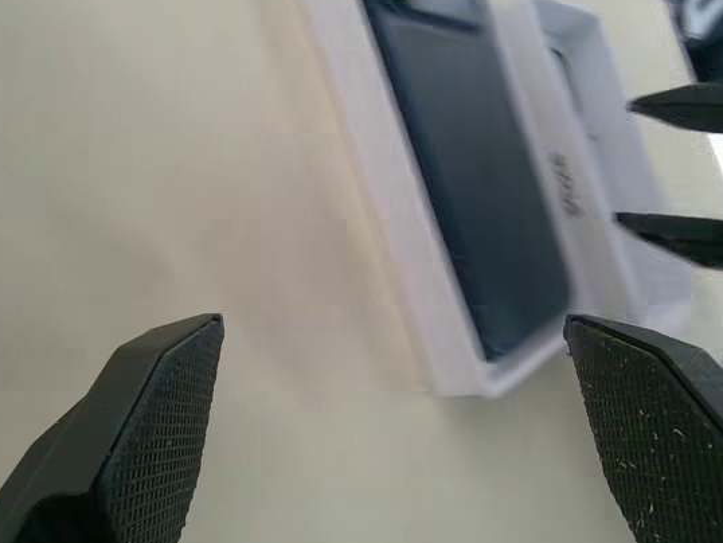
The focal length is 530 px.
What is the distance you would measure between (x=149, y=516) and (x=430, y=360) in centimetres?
12.7

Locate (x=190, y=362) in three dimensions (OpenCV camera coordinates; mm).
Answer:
(-27, 14, 82)

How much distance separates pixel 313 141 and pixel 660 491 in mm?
145

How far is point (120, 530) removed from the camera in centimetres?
5.8

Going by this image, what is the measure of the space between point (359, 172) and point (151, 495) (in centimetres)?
13.9

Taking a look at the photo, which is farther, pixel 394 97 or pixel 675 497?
pixel 394 97

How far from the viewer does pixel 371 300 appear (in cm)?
18.0

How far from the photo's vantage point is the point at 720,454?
0.202 feet

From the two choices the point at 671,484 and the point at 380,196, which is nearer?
the point at 671,484

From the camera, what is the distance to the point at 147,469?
6.6 cm

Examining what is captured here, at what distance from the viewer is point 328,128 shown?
0.188 meters

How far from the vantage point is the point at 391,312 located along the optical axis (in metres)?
0.186

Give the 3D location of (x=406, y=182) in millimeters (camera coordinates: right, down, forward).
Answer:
(14, -29, 172)

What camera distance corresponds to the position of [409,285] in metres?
0.180

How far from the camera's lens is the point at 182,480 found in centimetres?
7.9

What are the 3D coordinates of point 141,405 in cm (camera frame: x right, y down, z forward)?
(-2.7, 1.6, 6.4)

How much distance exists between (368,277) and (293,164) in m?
0.045

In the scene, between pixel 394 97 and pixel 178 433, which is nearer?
pixel 178 433

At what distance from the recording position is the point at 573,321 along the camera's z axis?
10.2 cm

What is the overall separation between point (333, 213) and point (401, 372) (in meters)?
0.059
